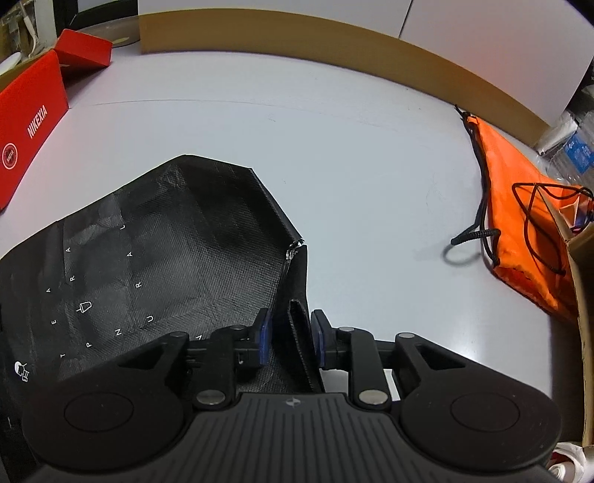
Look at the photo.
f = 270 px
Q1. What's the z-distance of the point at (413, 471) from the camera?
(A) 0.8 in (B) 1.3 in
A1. (B)

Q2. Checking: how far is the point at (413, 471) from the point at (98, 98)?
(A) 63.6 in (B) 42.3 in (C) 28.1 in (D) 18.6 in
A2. (D)

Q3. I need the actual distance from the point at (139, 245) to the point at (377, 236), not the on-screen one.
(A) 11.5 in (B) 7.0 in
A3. (B)

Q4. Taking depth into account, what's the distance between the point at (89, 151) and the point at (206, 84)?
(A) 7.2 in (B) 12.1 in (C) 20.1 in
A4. (A)

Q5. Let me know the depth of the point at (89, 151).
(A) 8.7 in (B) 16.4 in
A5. (A)

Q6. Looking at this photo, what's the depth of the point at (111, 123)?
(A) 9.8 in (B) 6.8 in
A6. (A)

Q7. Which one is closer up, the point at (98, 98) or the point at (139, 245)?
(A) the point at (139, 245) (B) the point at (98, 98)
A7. (A)

